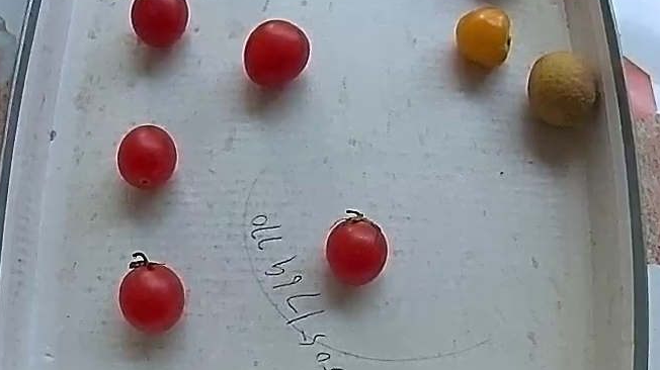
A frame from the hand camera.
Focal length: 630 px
* **the red cherry tomato seen at (x=278, y=49) width, estimated:** 0.9 in
* **the yellow tomato seen at (x=481, y=30) depth estimate:** 8.1 in
* **lens-to-shallow white tray distance:** 8.2 in
